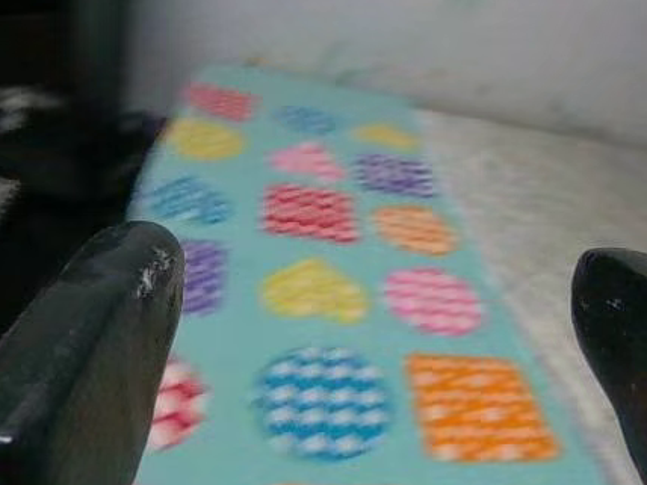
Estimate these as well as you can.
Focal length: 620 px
Q1. Compute the depth of the point at (306, 139) in camera coordinates.
A1. Looks like 108.4 cm.

Q2. Can you tell how far the point at (248, 395) is from the camera?
A2. About 57.7 cm from the camera.

Q3. If I'm looking through this camera, how far away is the point at (322, 358)?
A3. Maybe 63.8 cm.

Q4. How far is the point at (463, 247) from where the picture was taken?
A4. It's about 88.9 cm away.

Q5. How far off is the point at (608, 392) from whoever took this picture?
A5. Estimated at 9.1 cm.

Q6. Please determine whether the point at (73, 120) is closer to the camera than the point at (563, 358). Return a boolean.
A6. False

